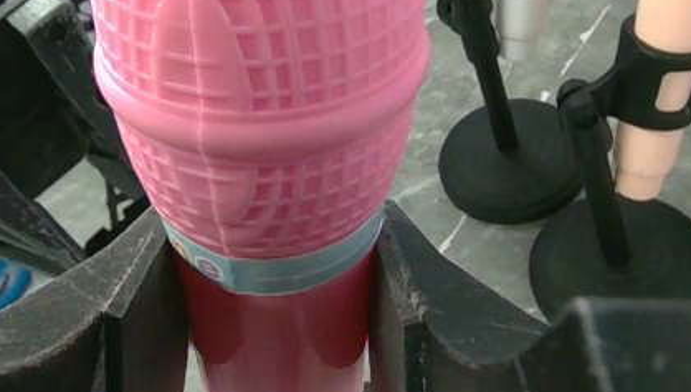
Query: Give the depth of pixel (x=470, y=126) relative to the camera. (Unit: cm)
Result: The camera is 57.3 cm from pixel (x=470, y=126).
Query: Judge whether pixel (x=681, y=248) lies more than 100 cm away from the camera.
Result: no
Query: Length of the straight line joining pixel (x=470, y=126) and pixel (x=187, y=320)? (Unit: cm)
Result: That's roughly 47.1 cm.
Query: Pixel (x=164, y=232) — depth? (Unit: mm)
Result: Looks like 120 mm.
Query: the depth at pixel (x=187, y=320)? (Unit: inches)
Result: Maybe 4.9 in.
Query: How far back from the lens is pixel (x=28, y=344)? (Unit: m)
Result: Close to 0.075 m.
